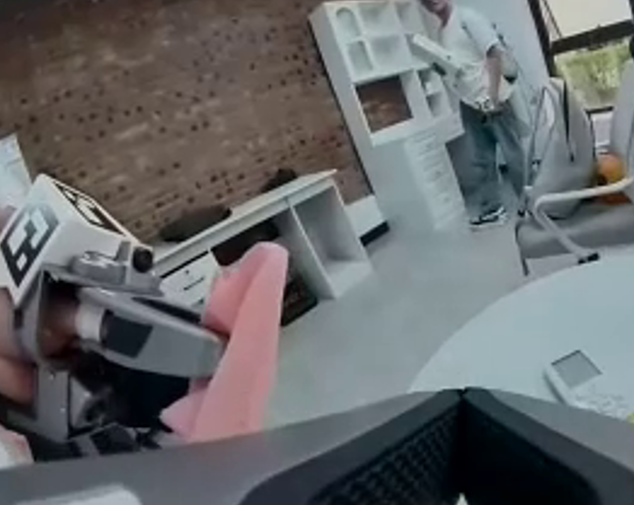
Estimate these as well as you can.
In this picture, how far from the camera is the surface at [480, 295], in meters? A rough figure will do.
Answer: 1.6m
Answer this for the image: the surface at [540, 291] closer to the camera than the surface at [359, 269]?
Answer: yes
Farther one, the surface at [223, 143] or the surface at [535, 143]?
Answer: the surface at [223, 143]
